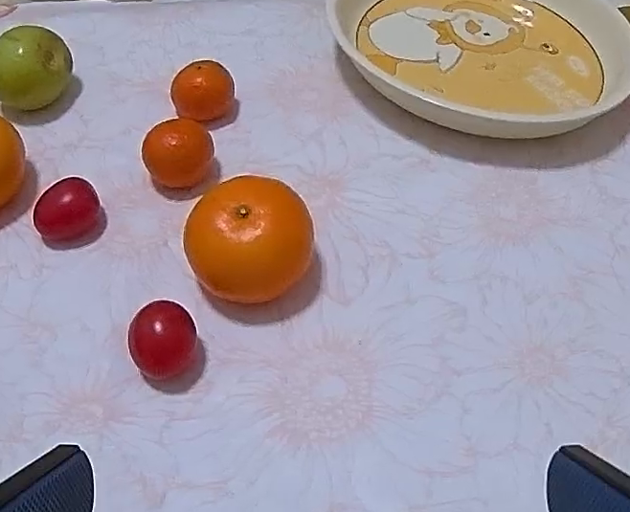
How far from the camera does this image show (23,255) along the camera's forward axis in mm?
343

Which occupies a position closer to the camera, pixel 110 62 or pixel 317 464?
pixel 317 464

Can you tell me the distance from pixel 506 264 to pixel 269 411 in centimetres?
13.8

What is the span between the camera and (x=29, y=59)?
38.2 cm

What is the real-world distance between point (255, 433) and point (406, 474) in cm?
6.4

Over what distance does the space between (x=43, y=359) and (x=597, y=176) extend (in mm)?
309

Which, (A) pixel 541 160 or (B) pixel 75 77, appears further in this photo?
(B) pixel 75 77

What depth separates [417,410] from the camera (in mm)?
295

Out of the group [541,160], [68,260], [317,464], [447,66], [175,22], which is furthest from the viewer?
[175,22]

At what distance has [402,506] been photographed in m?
0.268

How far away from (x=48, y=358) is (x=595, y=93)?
0.351 metres

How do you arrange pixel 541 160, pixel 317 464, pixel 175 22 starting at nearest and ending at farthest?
pixel 317 464, pixel 541 160, pixel 175 22

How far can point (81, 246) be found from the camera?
0.347 m

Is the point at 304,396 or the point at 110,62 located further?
the point at 110,62

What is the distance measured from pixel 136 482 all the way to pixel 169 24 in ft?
1.039

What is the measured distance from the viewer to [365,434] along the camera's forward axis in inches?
11.35

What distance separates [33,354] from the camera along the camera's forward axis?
308 mm

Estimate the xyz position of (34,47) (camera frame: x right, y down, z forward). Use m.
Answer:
(-0.163, -0.123, 0.384)

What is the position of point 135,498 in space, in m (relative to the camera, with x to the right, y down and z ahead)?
(-0.072, 0.096, 0.268)

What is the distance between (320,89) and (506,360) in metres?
0.202

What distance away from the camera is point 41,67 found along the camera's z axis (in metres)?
0.386

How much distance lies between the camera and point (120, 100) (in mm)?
415

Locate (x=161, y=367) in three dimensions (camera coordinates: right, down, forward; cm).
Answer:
(-6.4, 4.6, 28.9)
